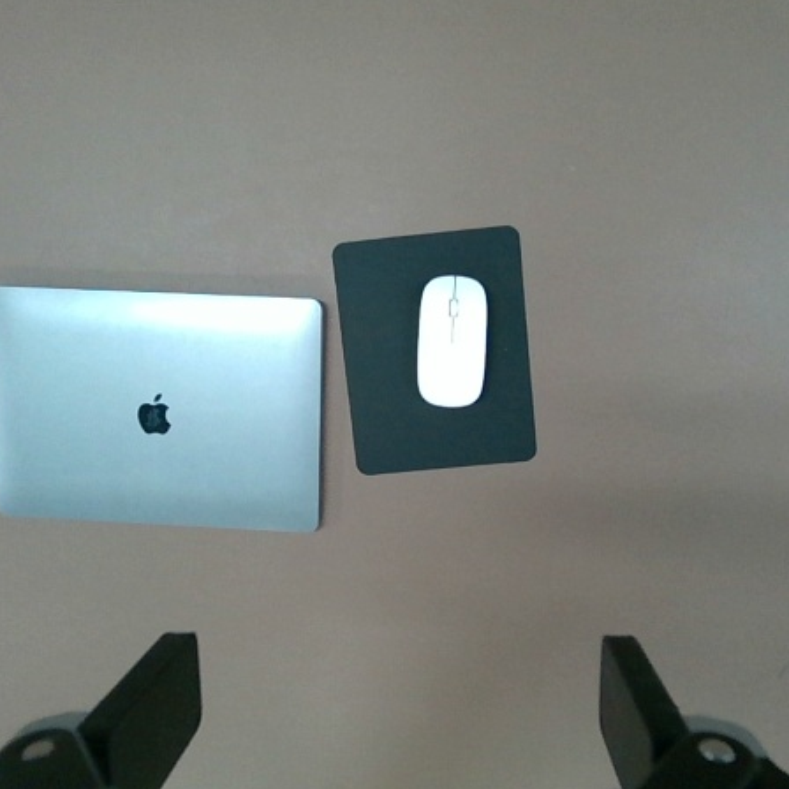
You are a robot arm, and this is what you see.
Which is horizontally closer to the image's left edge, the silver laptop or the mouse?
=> The silver laptop.
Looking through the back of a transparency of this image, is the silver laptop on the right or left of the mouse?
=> Right.
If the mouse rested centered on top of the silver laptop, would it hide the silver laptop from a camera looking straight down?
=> No.
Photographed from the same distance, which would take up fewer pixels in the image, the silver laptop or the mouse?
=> The mouse.
